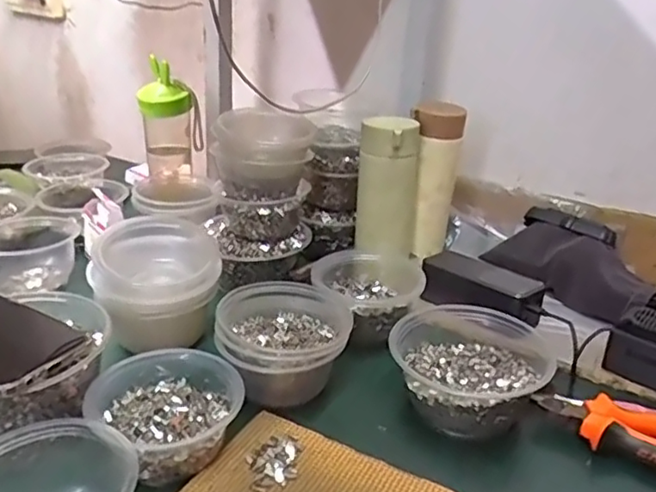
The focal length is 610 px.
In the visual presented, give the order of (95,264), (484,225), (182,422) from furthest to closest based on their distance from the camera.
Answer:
1. (484,225)
2. (95,264)
3. (182,422)

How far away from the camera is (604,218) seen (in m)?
0.747

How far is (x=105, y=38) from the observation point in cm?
113.6

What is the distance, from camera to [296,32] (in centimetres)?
92.4

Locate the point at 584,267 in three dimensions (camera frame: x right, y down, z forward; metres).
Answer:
(0.277, 0.023, 0.654)

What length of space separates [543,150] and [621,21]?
0.785 ft

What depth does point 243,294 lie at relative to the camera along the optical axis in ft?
1.855

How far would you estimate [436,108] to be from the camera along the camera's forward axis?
713 millimetres

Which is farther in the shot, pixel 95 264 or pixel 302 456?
pixel 95 264

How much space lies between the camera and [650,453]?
1.538 feet

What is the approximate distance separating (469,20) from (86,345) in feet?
2.074

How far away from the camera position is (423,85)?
747mm

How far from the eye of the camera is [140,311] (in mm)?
553

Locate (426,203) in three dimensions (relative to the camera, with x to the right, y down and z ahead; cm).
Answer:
(11.7, -5.0, 72.0)

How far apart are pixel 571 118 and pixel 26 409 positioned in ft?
2.252

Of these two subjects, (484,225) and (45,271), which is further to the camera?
(484,225)

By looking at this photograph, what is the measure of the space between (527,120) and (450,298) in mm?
312

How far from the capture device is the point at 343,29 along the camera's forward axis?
88.5 centimetres

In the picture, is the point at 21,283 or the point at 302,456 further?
the point at 21,283

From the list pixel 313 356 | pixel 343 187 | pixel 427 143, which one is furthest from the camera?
pixel 343 187

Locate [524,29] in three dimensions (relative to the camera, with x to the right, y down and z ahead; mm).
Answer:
(241, -265, 745)

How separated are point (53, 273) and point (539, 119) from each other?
25.54 inches

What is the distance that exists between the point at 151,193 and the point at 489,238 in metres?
0.485
